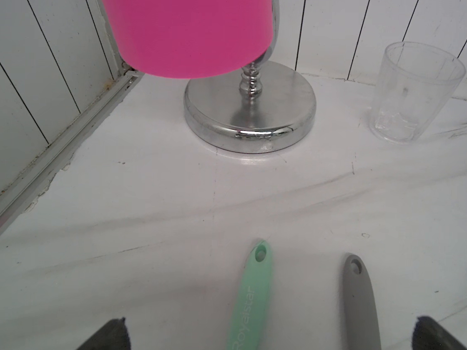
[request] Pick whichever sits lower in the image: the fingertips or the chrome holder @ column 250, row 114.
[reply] the fingertips
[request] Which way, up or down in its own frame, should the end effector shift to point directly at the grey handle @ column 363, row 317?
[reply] down
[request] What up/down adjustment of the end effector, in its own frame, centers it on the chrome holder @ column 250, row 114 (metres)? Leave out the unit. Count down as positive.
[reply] -0.009
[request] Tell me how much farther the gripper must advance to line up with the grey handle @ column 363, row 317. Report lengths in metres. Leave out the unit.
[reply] 0.053
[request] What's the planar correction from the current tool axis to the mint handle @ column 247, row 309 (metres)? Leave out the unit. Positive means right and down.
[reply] -0.011, 0.060
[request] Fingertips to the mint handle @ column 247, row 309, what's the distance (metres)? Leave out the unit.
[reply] 0.082
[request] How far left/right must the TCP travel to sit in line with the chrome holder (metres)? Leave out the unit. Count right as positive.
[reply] -0.014
